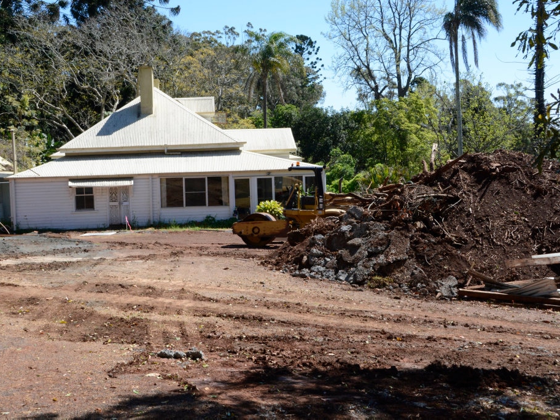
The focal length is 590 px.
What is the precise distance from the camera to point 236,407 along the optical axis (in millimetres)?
5439

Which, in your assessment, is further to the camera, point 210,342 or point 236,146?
point 236,146

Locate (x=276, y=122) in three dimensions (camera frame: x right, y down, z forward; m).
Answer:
(-0.34, -7.36, 49.81)

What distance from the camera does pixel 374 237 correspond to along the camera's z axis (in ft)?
44.8

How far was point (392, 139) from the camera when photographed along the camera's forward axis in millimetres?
41018

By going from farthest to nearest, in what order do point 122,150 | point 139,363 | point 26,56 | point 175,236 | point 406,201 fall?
point 26,56 → point 122,150 → point 175,236 → point 406,201 → point 139,363

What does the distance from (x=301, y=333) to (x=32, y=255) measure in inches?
482

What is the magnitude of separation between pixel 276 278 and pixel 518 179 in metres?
6.29

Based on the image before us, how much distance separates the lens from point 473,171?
14796 mm

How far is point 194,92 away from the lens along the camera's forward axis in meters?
48.8

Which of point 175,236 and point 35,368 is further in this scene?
point 175,236

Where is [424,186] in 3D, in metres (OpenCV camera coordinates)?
(3.55, -0.57, 14.56)

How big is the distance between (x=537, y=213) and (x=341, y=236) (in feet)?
14.7

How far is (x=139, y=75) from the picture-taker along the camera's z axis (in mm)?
32733

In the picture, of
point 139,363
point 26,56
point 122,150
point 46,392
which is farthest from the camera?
point 26,56

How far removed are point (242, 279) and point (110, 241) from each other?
1039 centimetres

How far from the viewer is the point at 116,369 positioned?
22.4 ft

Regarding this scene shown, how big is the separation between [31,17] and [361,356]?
4141 centimetres

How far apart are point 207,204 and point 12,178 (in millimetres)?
9237

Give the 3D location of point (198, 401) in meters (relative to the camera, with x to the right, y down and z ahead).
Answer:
(-0.77, 1.81, 5.59)

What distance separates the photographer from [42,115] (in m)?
44.0

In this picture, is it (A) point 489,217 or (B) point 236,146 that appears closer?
(A) point 489,217

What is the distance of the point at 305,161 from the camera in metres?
48.3
